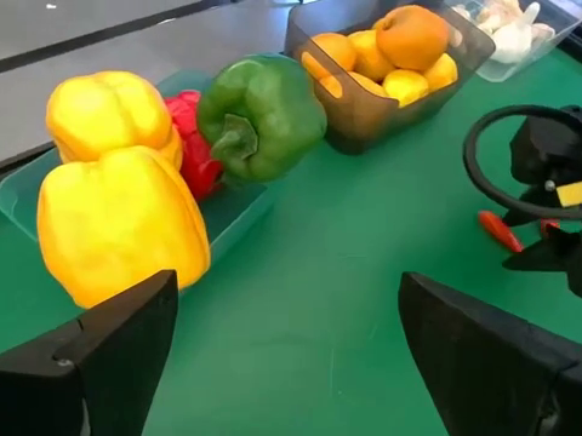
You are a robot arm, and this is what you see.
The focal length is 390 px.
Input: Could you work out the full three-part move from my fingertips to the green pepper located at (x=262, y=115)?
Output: 5 mm left, then 36 mm up, then 135 mm forward
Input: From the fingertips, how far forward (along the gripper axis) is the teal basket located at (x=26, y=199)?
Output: 136 mm
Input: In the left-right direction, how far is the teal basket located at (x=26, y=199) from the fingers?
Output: 152 mm left
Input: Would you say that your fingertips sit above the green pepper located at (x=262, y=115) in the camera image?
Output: no
